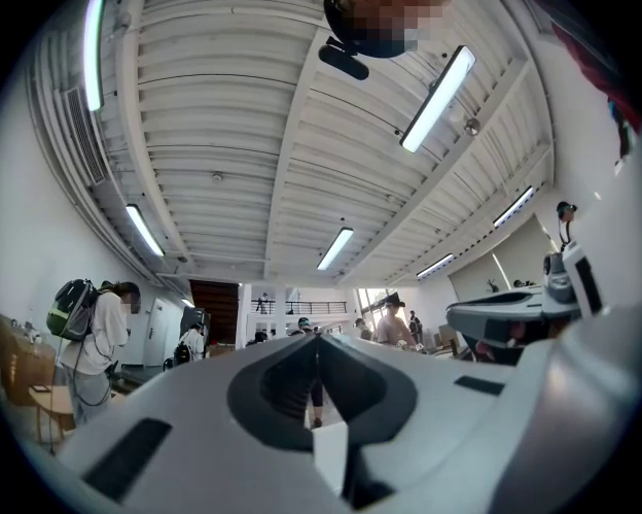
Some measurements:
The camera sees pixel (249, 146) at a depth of 1.3 m.
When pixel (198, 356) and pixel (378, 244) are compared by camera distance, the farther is pixel (378, 244).
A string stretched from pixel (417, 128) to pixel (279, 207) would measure 1.7 m.
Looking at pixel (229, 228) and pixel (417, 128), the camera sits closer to pixel (417, 128).
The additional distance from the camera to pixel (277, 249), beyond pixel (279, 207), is 1.0 m.
